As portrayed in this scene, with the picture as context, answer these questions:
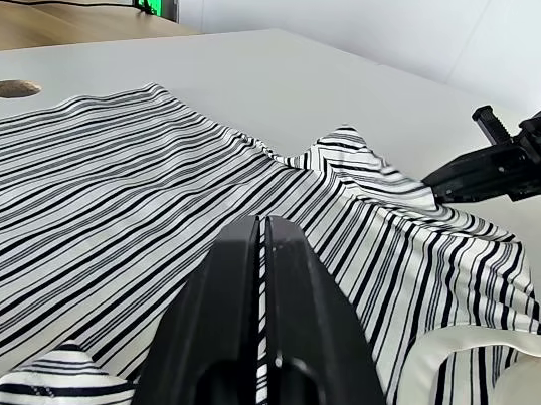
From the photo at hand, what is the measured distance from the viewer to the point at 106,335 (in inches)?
5.85

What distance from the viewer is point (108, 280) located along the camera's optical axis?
17.1cm

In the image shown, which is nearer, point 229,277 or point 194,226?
point 229,277

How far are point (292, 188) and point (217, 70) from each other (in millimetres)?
307

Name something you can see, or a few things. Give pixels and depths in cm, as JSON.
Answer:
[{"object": "wooden desk", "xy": [8, 26], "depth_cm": 45.9}]

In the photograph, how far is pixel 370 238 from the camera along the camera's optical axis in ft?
0.817

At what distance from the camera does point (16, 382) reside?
4.29 inches

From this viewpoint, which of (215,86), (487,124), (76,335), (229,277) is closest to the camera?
(229,277)

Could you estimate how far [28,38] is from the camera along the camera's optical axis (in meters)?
0.437

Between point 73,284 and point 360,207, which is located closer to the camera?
point 73,284

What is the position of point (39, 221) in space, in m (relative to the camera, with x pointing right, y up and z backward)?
(-0.146, -0.012, -0.193)

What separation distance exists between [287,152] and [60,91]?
251mm

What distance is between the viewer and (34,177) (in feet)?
0.735

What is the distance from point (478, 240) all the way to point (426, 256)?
4.5 cm

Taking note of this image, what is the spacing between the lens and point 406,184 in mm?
259

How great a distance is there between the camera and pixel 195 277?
6.7 centimetres

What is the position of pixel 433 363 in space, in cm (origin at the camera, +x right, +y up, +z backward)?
(9.5, -9.4, -17.5)

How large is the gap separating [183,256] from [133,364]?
68 mm
